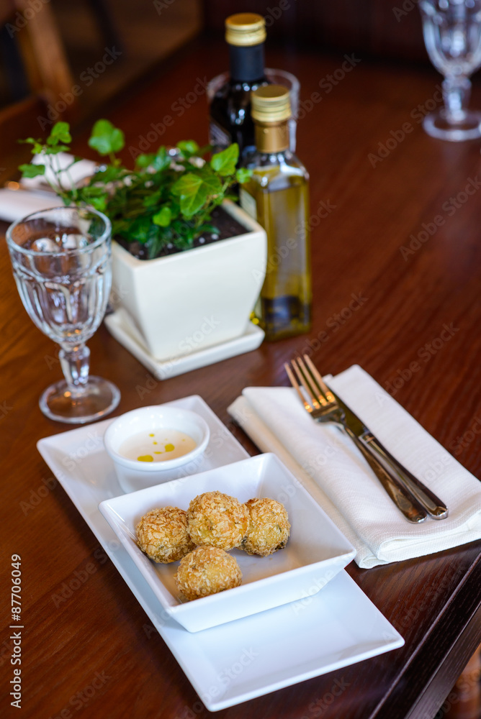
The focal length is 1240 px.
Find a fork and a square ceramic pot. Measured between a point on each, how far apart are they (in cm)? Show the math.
Fork: at (337, 416), depth ~ 88.5 cm
Square ceramic pot: at (193, 291), depth ~ 92.9 cm
Gap in the image plane ~ 13.9 cm
Depth gap = 92.9 - 88.5 = 4.4 cm
Distance = sqrt(gap in the image plane**2 + depth gap**2) = sqrt(13.9**2 + 4.4**2) = 14.6 cm
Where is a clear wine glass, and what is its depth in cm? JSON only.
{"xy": [67, 300], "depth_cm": 88.6}
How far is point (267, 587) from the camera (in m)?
0.720
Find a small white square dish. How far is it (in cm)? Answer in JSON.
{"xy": [258, 572], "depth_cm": 76.2}
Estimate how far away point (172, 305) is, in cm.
92.8
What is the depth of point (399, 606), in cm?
75.8
